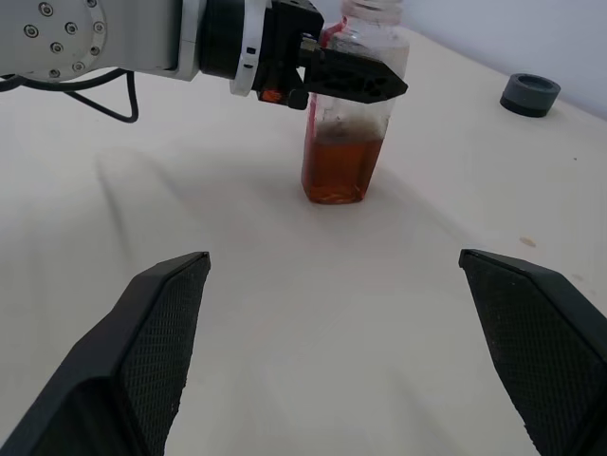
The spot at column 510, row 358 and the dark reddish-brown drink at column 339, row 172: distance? 22.8cm
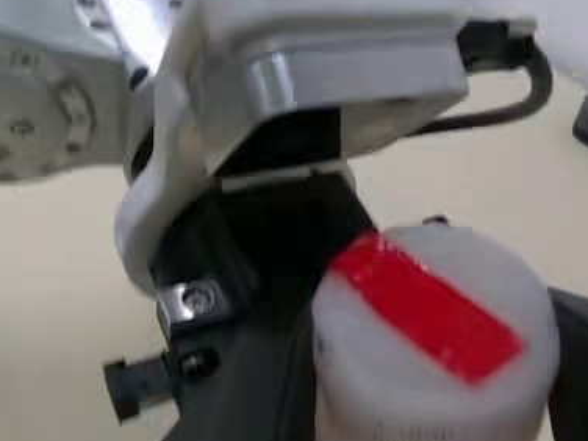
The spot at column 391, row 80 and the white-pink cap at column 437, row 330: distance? 4.1cm
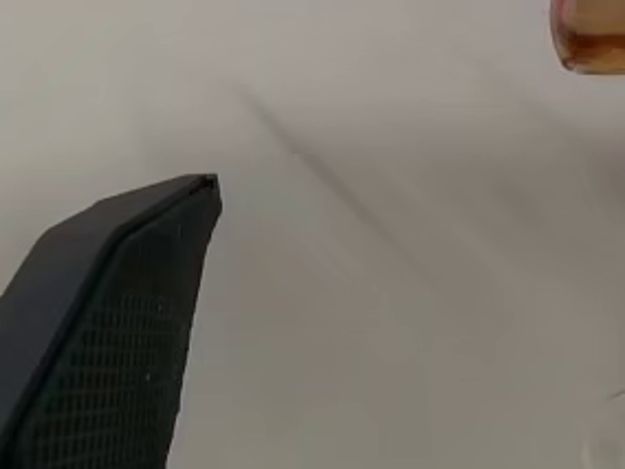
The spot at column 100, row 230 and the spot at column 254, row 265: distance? 25.8cm
